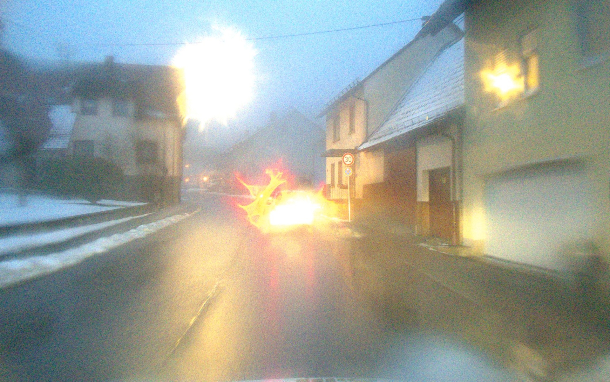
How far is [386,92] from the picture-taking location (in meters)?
25.0

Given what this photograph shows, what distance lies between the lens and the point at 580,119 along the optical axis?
30.2ft

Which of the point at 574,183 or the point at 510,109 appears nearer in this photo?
the point at 574,183

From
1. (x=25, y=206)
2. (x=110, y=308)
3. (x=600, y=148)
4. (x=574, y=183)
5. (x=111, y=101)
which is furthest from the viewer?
(x=111, y=101)

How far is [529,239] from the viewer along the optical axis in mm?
11719

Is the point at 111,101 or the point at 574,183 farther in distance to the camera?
the point at 111,101

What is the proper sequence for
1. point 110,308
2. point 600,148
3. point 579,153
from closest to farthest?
point 110,308, point 600,148, point 579,153

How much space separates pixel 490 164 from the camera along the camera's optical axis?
12.9 meters

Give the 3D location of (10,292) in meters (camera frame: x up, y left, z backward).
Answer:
(-1.52, 4.58, -7.84)

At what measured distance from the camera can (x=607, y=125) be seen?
27.8 ft

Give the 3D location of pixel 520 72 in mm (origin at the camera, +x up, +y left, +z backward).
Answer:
(2440, -4667, -11391)

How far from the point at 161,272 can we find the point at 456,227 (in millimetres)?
8759

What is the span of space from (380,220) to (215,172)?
5380 centimetres

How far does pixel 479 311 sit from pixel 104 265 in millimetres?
7380

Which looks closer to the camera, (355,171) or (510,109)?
(510,109)

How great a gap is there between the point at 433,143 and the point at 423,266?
720 cm

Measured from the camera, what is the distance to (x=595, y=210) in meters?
8.75

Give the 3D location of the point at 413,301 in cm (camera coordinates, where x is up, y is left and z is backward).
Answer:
(-152, -146, -719)

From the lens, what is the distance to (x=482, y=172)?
13.4 meters

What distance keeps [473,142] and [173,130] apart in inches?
959

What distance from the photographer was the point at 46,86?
34.2 m

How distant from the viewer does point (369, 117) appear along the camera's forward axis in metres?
24.7

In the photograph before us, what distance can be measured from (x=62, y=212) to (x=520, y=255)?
47.9ft
